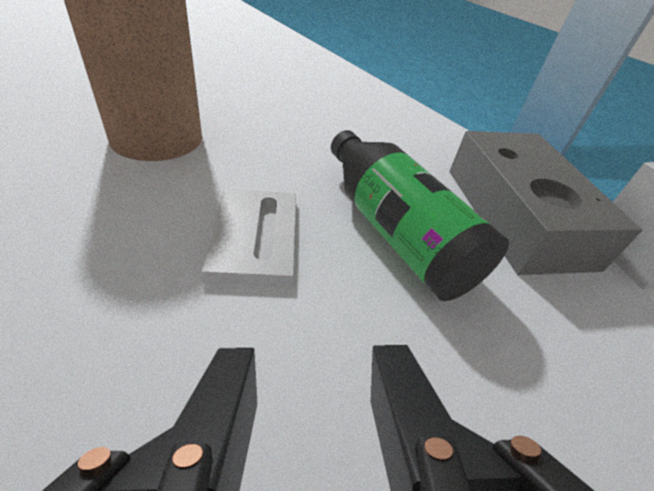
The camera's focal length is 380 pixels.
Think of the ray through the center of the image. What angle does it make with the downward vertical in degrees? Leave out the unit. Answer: 46
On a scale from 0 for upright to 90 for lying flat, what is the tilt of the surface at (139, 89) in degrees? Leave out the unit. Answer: 0
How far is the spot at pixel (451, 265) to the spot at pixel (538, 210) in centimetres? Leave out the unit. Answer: 11.1
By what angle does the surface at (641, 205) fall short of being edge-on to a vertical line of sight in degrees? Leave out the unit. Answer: 0
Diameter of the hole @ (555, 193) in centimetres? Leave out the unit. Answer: 4.4
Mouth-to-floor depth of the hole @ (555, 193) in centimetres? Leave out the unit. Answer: 1.1
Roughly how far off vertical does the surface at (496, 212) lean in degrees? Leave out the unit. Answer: 0
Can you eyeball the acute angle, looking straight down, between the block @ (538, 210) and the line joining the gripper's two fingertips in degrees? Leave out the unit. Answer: 83
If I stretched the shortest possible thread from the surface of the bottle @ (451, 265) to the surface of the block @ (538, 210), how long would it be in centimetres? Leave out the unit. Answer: 3.6
